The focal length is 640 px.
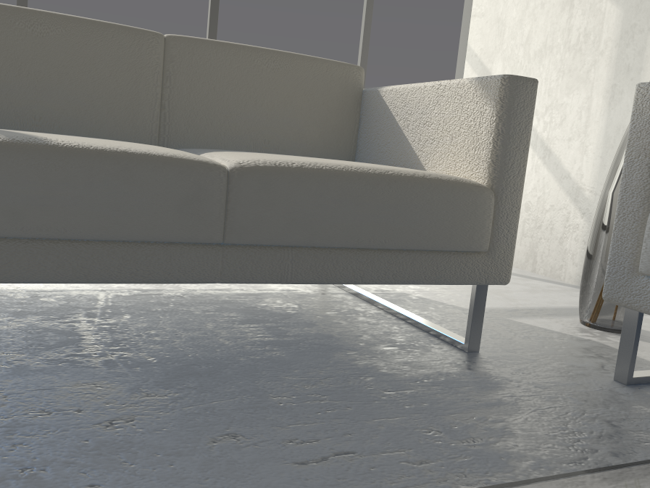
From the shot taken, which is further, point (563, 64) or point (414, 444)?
point (563, 64)

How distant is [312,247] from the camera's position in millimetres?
1184

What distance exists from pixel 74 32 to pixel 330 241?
82cm

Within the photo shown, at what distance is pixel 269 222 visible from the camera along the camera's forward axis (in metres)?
1.11

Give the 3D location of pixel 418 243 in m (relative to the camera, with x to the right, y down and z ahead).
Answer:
(0.18, 0.00, 1.26)

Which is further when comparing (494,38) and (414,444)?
(494,38)

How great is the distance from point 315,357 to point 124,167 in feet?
1.71

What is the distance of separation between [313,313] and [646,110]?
851 mm

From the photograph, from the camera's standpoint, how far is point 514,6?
2.77 metres

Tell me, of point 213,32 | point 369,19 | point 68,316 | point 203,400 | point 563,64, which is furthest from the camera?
point 369,19

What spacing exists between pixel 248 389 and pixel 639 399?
73cm

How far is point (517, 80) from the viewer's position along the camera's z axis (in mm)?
1317

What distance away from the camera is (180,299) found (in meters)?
1.60

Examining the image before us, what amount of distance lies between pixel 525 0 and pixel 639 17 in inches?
23.5

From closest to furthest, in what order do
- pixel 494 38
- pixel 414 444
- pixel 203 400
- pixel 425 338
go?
pixel 414 444 < pixel 203 400 < pixel 425 338 < pixel 494 38

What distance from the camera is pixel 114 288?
5.40 ft

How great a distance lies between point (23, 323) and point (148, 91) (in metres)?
0.63

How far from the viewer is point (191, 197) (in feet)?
3.44

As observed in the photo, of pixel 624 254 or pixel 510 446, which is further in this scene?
pixel 624 254

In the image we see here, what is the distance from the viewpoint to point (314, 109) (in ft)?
5.79

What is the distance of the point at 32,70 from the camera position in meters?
1.45

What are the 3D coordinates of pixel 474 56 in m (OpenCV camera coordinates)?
(0.69, -0.87, 3.00)

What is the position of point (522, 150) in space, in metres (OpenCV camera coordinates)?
(0.41, -0.19, 1.35)
